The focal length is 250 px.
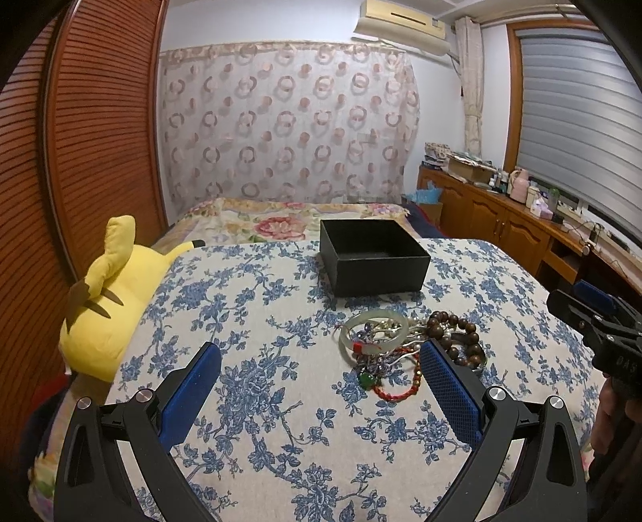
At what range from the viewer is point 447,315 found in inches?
10.43

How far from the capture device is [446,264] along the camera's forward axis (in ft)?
1.319

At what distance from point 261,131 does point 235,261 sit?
186.3cm

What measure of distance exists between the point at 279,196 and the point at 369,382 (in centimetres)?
211.3

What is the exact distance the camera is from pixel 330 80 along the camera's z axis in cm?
162.3

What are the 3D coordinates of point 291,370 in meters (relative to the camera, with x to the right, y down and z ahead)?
(-0.027, 0.092, 0.221)

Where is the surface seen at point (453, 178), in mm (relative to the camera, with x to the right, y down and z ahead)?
(1068, -764, 1681)

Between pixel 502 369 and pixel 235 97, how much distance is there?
2.274 metres

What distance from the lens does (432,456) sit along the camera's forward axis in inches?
5.67

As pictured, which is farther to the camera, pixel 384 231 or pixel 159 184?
pixel 159 184

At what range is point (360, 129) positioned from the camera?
1.885m

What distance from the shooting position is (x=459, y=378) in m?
0.075

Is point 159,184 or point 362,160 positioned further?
point 362,160

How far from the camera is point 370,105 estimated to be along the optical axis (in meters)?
1.769

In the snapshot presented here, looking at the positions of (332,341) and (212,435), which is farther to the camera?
(332,341)

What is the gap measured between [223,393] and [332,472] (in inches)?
4.60

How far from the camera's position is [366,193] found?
2.215m
